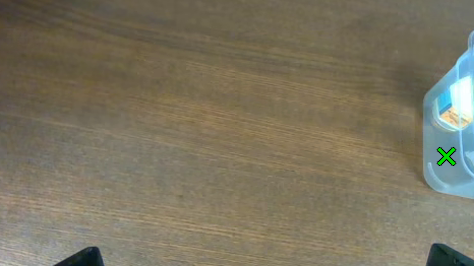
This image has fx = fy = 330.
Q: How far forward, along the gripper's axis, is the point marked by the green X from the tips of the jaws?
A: 0.199 meters.
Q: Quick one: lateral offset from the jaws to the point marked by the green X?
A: 0.164 meters to the right.
